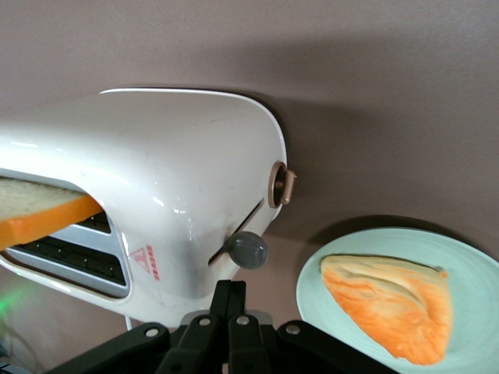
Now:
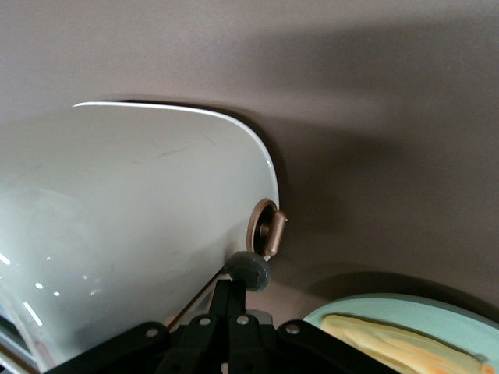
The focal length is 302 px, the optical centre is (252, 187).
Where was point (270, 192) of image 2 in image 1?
[281, 156]
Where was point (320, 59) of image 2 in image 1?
[319, 52]
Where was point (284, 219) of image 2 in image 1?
[294, 176]
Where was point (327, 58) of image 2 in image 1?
[325, 51]
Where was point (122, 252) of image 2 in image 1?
[210, 183]
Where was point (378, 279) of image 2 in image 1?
[364, 221]
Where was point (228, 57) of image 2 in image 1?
[243, 50]
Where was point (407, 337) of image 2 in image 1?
[388, 262]
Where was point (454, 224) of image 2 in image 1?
[418, 170]
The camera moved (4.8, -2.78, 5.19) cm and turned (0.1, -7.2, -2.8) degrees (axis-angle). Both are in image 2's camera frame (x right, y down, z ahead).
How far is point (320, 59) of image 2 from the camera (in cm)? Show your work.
Same point in image 1: (319, 52)
Lens distortion: small
Corrected for the turn = (319, 52) rotated by (-0.1, 7.2, 2.8) degrees = (367, 52)
Parallax in x = 367 - 320 = 47 px
Pixels from centre = 367 - 252 = 115 px
Depth = (focal length * move right - pixels from centre * move ahead) / parallax = (302 * 4.8 - 115 * 5.19) / 47 = (1449.6 - 596.85) / 47 = 852.75 / 47 = 18.1 cm
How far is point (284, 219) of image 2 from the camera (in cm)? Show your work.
Same point in image 1: (294, 176)
Lens distortion: small
Corrected for the turn = (294, 176) rotated by (-0.1, 7.2, 2.8) degrees = (334, 179)
Parallax in x = 334 - 284 = 50 px
Pixels from centre = 334 - 252 = 82 px
Depth = (focal length * move right - pixels from centre * move ahead) / parallax = (302 * 4.8 - 82 * 5.19) / 50 = (1449.6 - 425.58) / 50 = 1024.02 / 50 = 20.5 cm
